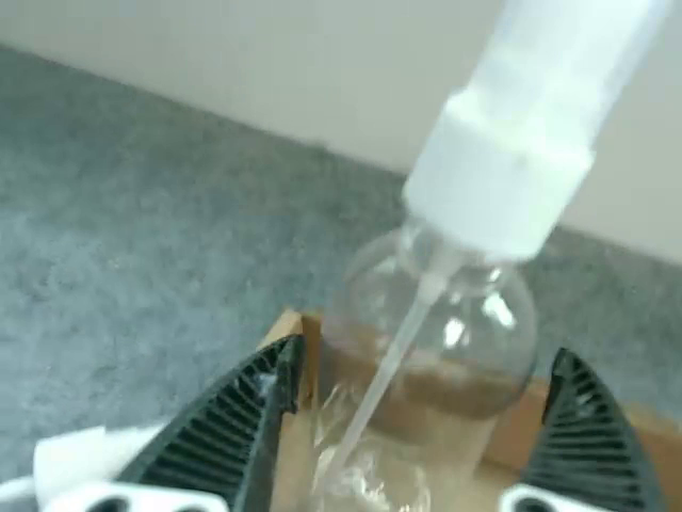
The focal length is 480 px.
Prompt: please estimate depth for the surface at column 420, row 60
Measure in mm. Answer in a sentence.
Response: The camera sees the surface at column 420, row 60 at a depth of 280 millimetres.

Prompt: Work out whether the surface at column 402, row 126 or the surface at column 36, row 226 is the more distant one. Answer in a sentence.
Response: Between the surface at column 402, row 126 and the surface at column 36, row 226, the greater distance from the camera belongs to the surface at column 402, row 126.

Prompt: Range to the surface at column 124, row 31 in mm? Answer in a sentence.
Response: The scene depth at the surface at column 124, row 31 is 365 millimetres.

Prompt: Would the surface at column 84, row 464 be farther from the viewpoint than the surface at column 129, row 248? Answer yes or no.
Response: no

